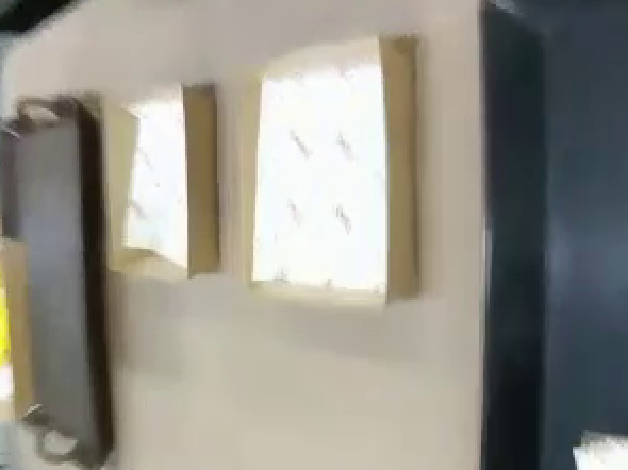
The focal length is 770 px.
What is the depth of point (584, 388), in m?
0.339
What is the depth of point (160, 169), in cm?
60.8
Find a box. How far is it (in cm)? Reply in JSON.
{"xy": [331, 139], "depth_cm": 43.9}
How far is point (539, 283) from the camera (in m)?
0.348
